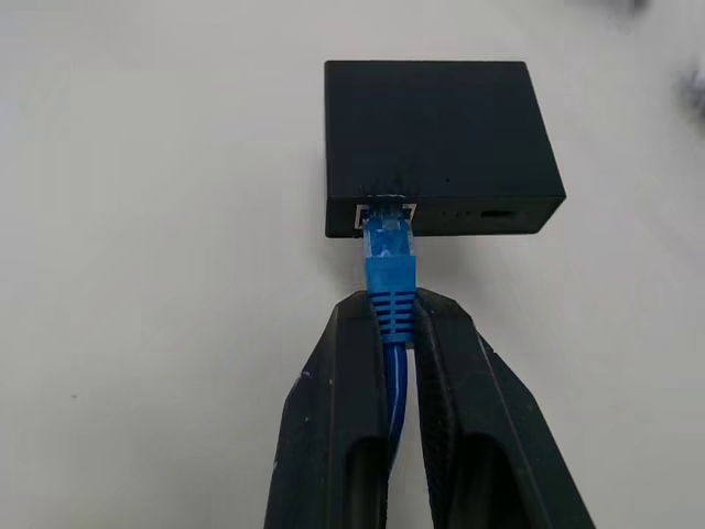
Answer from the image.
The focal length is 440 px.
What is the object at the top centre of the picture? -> It is a black box with a socket in its front face.
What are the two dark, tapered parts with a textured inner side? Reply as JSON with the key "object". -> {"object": "gripper fingers"}
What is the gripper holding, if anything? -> The gripper is holding the plug end of a blue network cable.
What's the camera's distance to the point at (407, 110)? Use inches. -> 4.1 in
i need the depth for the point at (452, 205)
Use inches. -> 3.9 in
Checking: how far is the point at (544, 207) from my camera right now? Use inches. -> 4.0 in
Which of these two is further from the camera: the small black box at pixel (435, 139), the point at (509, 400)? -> the small black box at pixel (435, 139)
